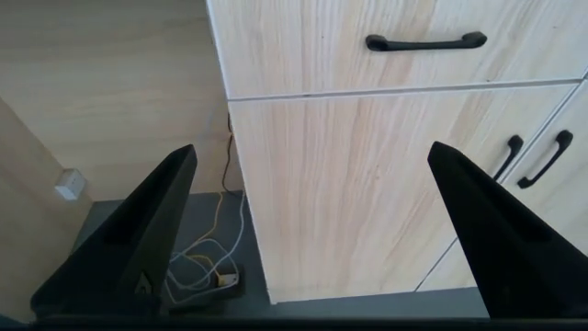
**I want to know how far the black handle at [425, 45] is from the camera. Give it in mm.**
It's about 340 mm away.

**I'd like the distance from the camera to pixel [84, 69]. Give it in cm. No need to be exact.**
About 84 cm.

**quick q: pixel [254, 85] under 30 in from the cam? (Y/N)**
Y

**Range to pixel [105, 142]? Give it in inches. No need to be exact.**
Approximately 41 in.

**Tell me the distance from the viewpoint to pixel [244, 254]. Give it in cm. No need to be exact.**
It's about 107 cm away.

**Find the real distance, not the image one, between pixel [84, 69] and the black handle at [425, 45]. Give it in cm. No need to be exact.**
It comes to 90 cm.

